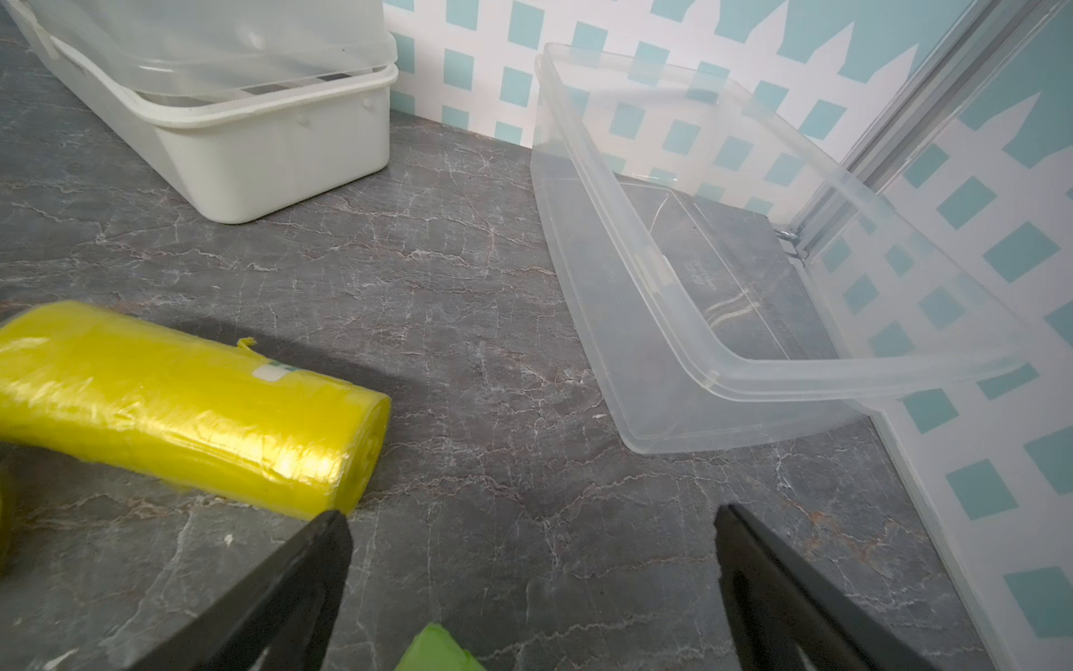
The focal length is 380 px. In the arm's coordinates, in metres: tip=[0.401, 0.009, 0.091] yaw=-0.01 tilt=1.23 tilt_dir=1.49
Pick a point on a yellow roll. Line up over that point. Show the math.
Yellow roll: at (132, 395)
Going straight down, the gripper lands at: (488, 603)
Offset right in the image ≈ -0.135 m
Offset up in the image ≈ 0.043 m
Image right, in the arm's axes = (cos(yaw), sin(yaw)) = (cos(-0.01), sin(-0.01)) = (1.000, -0.010)
Image up, in the arm's axes = (-sin(yaw), cos(yaw)) = (0.010, 1.000)
Move = offset right × image right + offset up × image up = -0.135 × (1.000, -0.010) + 0.043 × (0.010, 1.000) = (-0.135, 0.044) m
New position = tip + move = (0.401, 0.009) + (-0.135, 0.044) = (0.266, 0.053) m
Distance to move = √((-0.135)² + 0.044²) = 0.142 m
Lined up already (within 0.02 m)? 0.142 ≥ 0.02, so no
